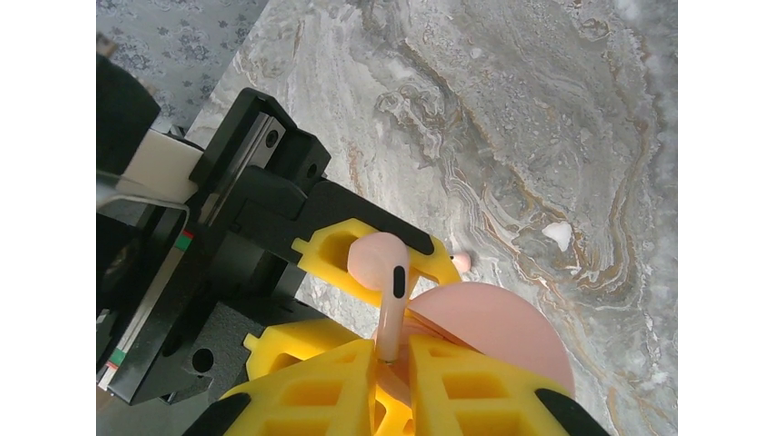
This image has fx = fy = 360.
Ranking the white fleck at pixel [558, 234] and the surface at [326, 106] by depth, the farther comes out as the surface at [326, 106].
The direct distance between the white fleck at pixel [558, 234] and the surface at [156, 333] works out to 251mm.
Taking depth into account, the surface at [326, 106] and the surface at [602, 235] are 315mm apart.
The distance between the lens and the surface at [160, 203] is 94mm.
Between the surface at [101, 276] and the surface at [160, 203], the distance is 24mm.
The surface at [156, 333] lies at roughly 93mm from the camera.
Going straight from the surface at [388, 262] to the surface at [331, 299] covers 290mm.
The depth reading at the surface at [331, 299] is 364mm.
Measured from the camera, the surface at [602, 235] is 245mm away.
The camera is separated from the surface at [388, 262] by 89mm.
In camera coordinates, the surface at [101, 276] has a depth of 91mm.
